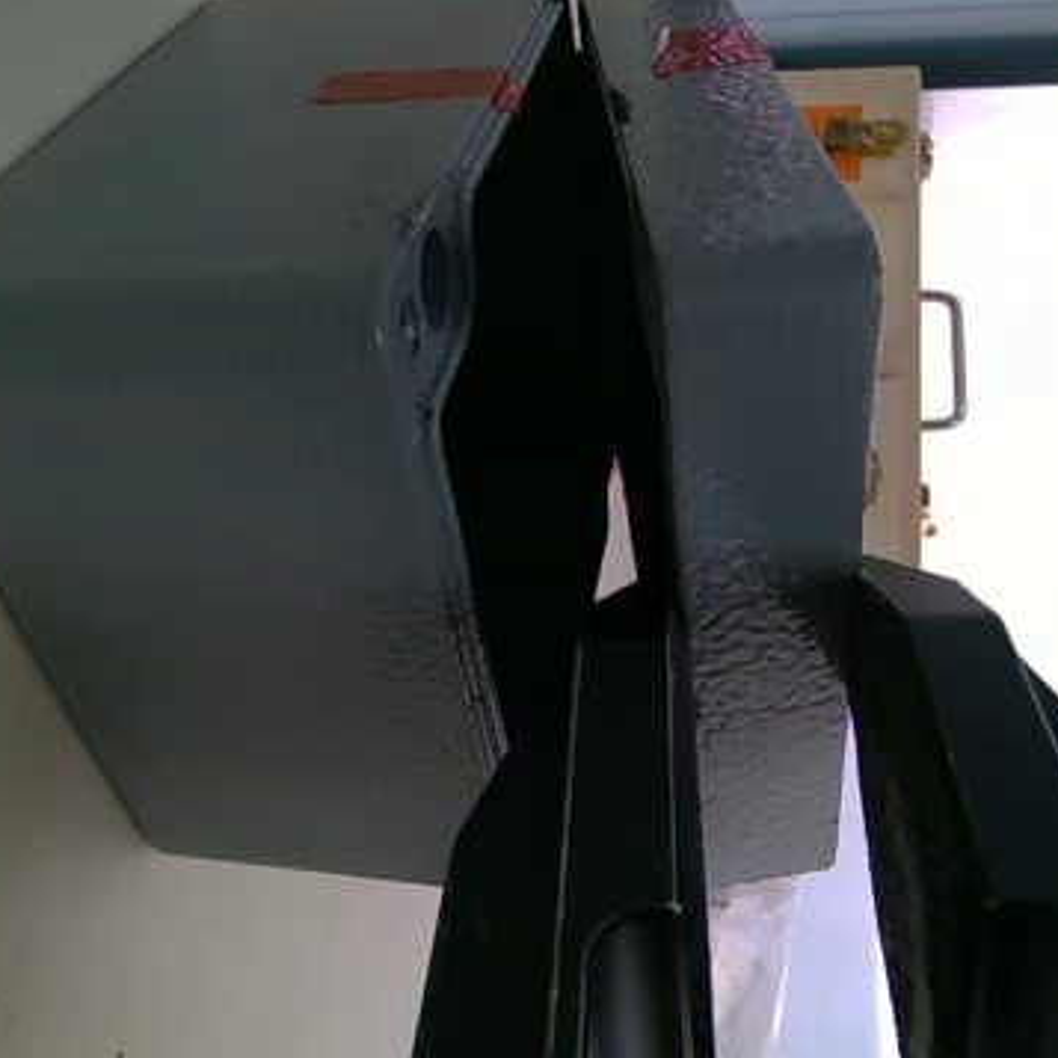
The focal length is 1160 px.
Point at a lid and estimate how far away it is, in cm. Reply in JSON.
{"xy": [745, 392], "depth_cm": 8.3}
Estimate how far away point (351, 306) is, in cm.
7.6
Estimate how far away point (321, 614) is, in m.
0.094
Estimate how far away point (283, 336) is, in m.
0.079
